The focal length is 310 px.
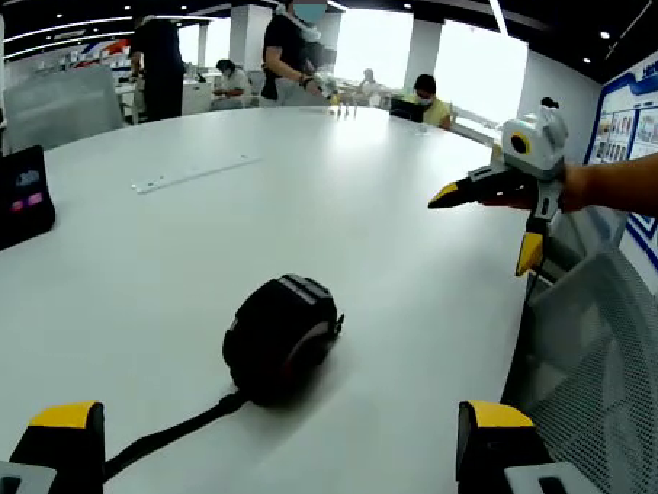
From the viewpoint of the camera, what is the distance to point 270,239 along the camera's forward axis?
410mm

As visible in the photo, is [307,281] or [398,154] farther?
[398,154]

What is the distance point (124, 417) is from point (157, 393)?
37 mm

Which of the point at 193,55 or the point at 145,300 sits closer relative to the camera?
the point at 145,300

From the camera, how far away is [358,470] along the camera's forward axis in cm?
18.5

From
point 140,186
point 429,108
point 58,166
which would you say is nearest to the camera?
point 140,186

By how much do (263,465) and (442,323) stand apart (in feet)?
0.794

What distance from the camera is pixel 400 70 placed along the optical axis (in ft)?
16.721

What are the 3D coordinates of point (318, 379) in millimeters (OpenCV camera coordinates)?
(-7, 112, 244)

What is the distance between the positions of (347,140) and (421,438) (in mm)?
934

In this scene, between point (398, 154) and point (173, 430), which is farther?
point (398, 154)

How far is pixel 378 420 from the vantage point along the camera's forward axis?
222 millimetres

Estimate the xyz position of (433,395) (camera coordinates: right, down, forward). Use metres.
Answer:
(0.100, 0.134, 0.247)

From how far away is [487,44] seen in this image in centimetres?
397.1

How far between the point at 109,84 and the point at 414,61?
18.162ft

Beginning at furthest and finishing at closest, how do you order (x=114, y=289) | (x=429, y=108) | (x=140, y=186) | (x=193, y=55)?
(x=193, y=55) > (x=429, y=108) > (x=140, y=186) > (x=114, y=289)

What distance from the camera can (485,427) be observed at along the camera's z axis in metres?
0.083

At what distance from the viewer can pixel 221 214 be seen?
447 mm

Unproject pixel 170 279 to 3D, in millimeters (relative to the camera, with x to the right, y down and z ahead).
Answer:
(-177, 36, 311)

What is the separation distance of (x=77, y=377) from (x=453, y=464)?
0.335m

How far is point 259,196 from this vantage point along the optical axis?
516 mm

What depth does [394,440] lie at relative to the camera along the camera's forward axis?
0.683 feet

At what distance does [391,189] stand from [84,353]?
0.617 metres
